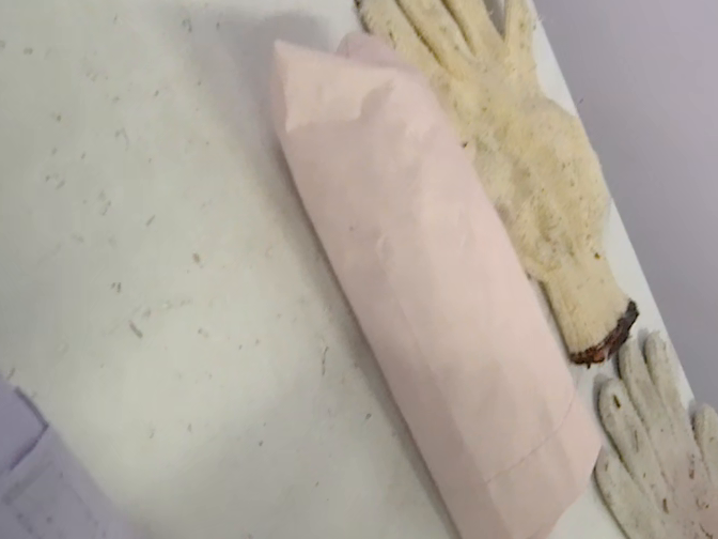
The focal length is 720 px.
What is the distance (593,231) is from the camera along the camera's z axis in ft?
1.262

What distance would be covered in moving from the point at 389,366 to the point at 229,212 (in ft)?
0.236

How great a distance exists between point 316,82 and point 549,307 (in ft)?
0.608

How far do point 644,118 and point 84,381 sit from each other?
411 mm

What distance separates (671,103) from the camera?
0.467m

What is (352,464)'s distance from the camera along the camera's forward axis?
0.777ft

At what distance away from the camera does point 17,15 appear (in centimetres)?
20.3

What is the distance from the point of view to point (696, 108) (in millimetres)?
460

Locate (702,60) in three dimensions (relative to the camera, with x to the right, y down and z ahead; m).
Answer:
(0.216, -0.120, 0.449)

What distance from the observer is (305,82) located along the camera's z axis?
0.221 meters

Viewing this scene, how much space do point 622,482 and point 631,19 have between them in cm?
27.8

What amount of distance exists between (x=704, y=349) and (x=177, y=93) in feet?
1.402

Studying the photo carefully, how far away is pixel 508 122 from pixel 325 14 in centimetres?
10.9

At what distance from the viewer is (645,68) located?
1.538ft

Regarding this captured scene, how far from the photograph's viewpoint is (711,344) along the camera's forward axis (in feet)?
1.655

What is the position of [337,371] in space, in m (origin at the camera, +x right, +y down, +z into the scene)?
(-0.006, 0.033, 0.244)

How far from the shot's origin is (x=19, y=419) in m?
0.143

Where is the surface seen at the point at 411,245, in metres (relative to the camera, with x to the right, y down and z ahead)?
(0.018, -0.006, 0.230)
